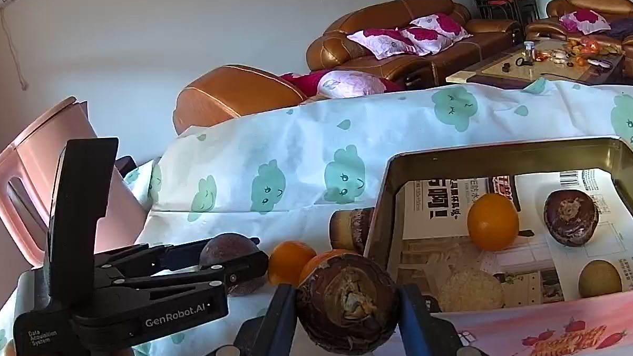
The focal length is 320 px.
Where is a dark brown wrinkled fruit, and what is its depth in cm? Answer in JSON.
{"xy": [348, 303], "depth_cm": 10.6}
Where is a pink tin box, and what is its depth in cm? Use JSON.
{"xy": [567, 327], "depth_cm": 11.3}
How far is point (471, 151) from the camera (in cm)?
23.2
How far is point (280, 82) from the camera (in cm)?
121.8
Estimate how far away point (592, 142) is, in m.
0.198
